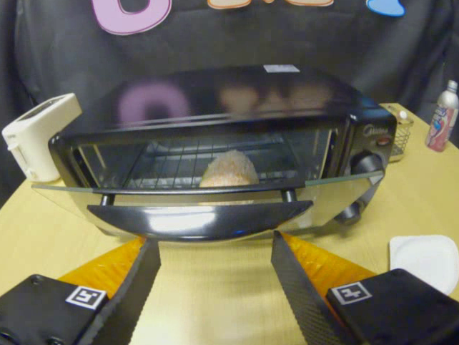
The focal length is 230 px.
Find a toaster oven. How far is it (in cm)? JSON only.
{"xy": [221, 131], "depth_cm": 16.8}
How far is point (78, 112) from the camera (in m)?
0.534
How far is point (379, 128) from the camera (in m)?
0.162
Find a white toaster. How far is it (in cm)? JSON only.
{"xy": [38, 138], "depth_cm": 37.3}
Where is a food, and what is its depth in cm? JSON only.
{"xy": [228, 171], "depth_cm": 21.2}
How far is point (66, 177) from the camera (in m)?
0.199
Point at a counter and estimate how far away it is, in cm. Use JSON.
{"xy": [214, 310], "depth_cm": 19.2}
